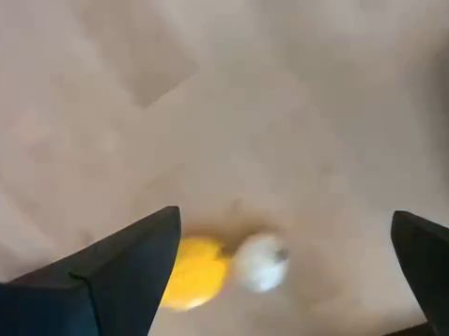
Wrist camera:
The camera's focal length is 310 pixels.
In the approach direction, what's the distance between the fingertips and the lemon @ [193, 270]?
7 cm
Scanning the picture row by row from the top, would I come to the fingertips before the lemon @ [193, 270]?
yes
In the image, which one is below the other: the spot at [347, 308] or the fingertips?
the spot at [347, 308]
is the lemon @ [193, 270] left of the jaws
yes
